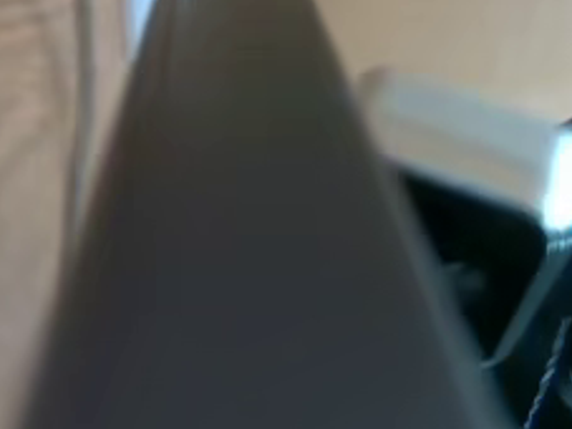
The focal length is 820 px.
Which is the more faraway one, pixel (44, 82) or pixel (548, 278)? Pixel (44, 82).
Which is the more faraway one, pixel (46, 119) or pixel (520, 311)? Pixel (46, 119).
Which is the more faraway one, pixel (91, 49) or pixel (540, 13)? Pixel (540, 13).
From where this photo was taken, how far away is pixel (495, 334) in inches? ~5.8 inches.
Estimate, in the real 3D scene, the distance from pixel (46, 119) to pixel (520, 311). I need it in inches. ~11.0 inches.
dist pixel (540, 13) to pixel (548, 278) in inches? ~30.4 inches.
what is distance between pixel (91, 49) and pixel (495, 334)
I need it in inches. ~12.9 inches.
